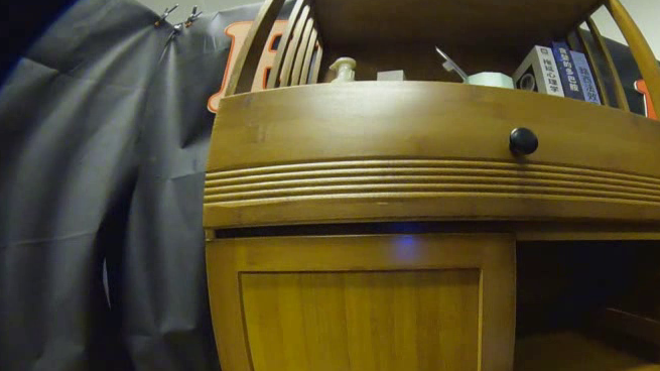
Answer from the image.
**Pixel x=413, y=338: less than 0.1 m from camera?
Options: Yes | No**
No

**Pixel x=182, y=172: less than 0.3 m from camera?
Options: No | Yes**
No

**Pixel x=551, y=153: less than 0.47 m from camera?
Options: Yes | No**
Yes

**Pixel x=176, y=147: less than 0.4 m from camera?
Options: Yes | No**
No

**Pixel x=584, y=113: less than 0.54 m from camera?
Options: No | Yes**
Yes

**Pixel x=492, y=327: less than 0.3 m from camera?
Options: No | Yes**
Yes

